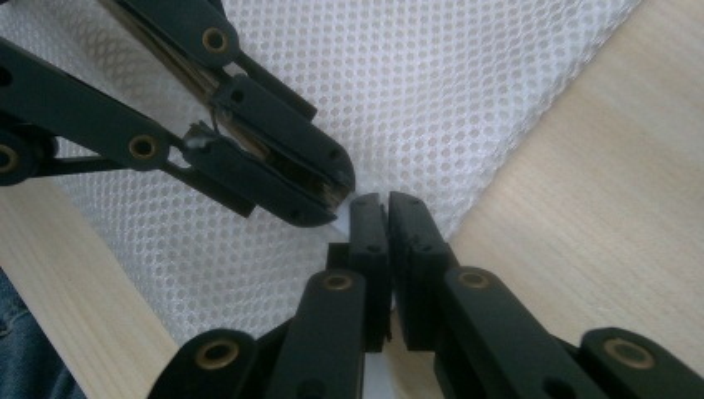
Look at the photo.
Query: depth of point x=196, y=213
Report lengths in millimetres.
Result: About 119mm.
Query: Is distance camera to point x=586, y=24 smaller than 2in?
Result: no
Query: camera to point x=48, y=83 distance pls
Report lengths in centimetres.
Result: Close to 6.2cm.
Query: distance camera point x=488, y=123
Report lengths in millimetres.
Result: Maybe 106mm.
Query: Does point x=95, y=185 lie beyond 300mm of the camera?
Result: no
